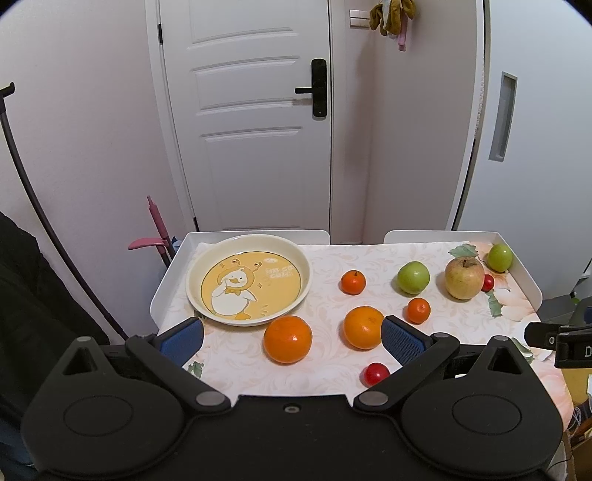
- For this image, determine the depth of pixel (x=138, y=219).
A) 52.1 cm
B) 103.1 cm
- B) 103.1 cm
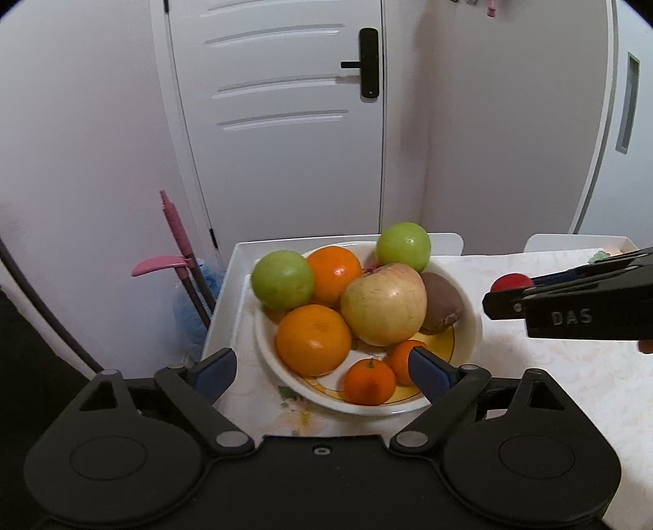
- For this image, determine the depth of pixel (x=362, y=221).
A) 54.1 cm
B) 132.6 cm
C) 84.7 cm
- B) 132.6 cm
